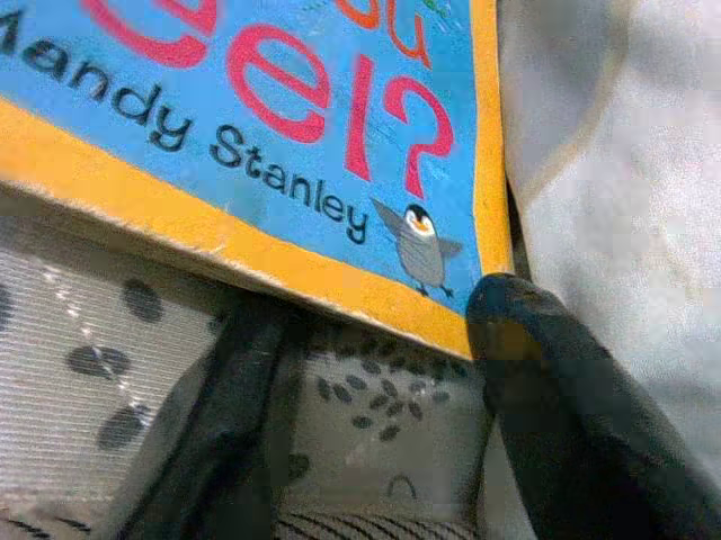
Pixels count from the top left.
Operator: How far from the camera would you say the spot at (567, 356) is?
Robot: 70 mm
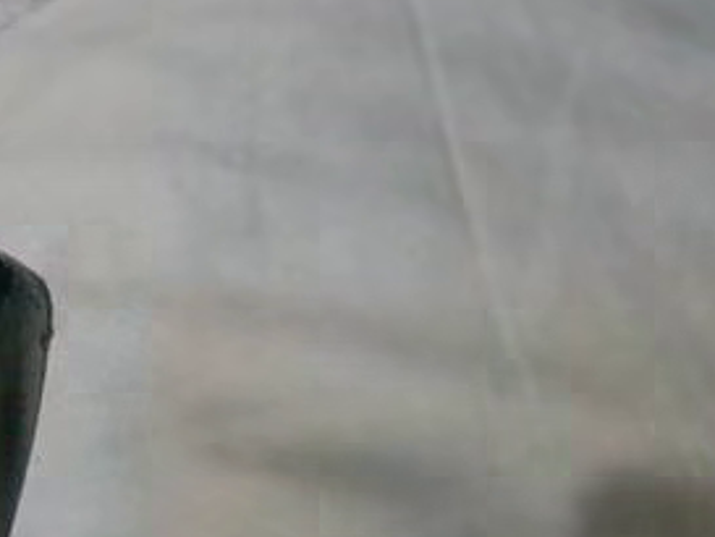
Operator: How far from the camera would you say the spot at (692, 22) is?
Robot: 198 mm
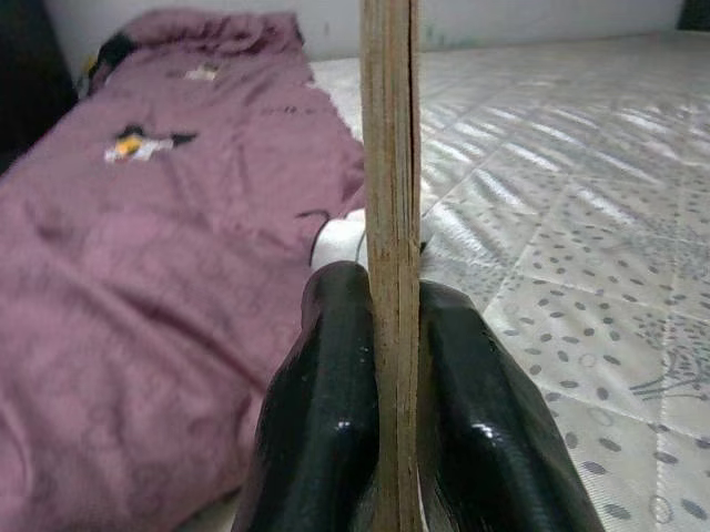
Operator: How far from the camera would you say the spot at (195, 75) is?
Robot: 934 mm
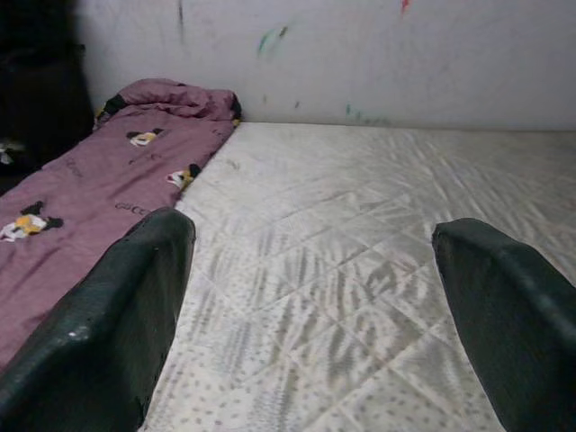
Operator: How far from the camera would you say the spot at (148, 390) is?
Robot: 72 mm
